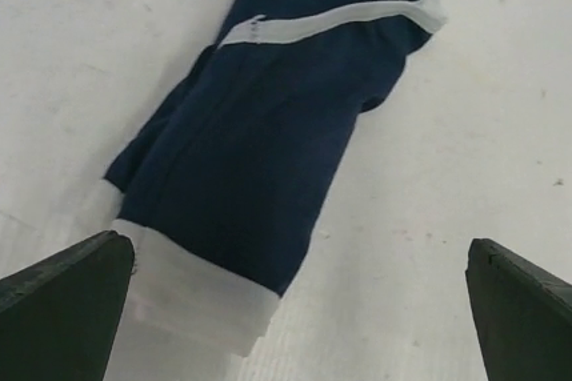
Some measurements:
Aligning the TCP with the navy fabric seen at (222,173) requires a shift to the left.
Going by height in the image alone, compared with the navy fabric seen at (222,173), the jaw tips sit lower.
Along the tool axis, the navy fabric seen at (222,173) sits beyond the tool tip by 6.1 centimetres.
